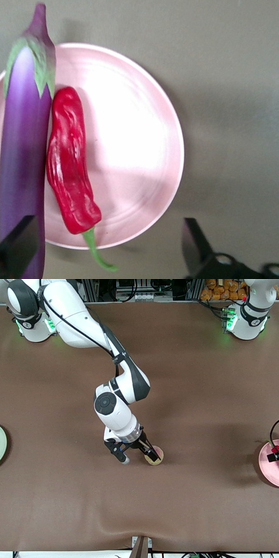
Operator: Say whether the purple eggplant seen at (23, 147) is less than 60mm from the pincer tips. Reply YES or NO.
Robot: NO
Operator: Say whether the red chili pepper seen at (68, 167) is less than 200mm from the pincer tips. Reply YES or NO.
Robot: YES
